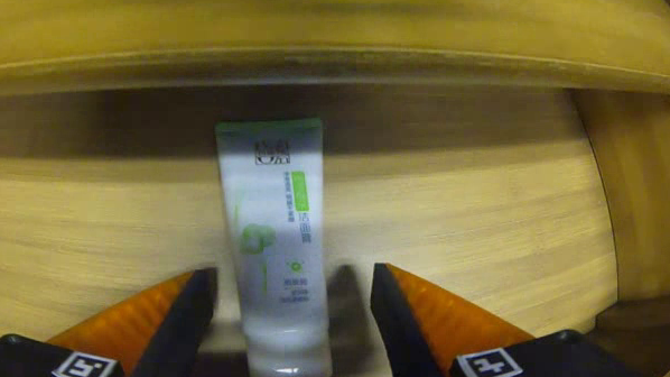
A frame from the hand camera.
- At what distance from the camera does the point at x=436, y=155 appear?
- 8.2 inches
- Give me the depth of the point at x=355, y=253.
- 7.3 inches
- Where along the depth axis is the point at x=282, y=172, counting from the camera?
- 6.9 inches
- What's the as-the-crow-flies distance from the point at x=282, y=172 to the point at x=47, y=266?
- 5.7 inches
